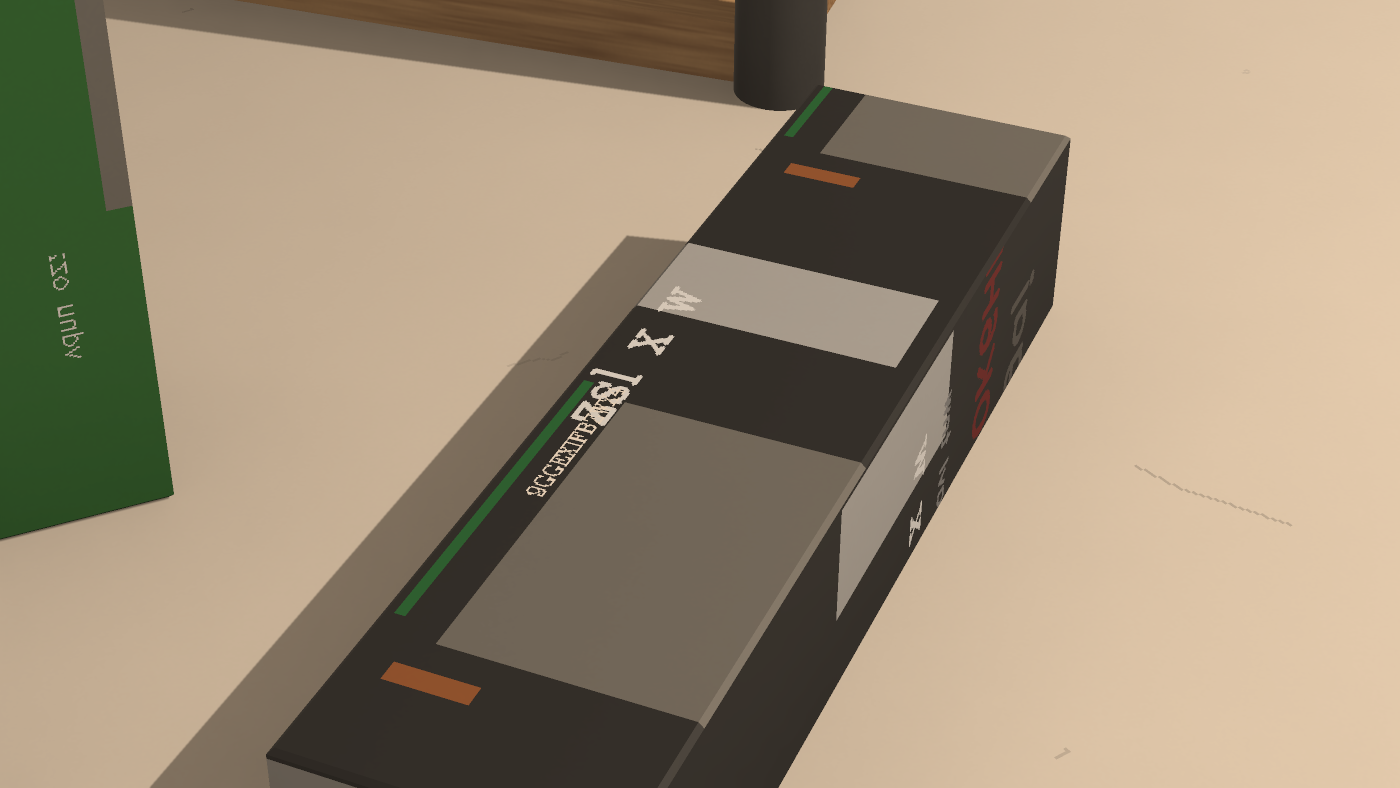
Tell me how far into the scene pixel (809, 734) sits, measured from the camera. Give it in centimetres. Around 36.4 cm.
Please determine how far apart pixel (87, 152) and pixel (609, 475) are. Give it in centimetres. Around 9.3 cm.
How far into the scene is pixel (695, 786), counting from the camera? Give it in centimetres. Around 31.4 cm.
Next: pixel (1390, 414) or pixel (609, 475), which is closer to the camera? Pixel (609, 475).
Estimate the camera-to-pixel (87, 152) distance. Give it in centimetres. Around 36.8 cm.
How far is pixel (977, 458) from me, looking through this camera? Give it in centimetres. Around 41.9 cm.
